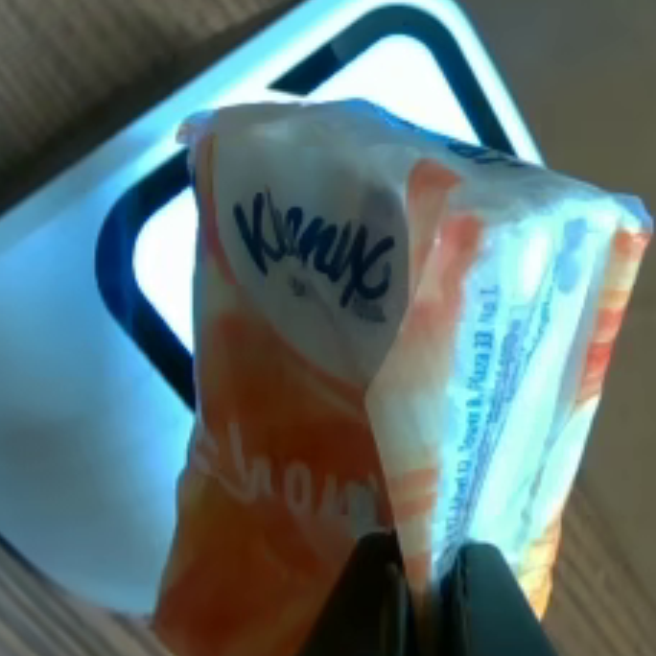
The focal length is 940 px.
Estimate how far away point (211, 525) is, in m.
0.12
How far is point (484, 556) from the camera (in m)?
0.09
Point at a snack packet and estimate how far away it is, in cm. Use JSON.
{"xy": [412, 277], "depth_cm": 8.7}
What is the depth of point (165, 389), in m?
0.16
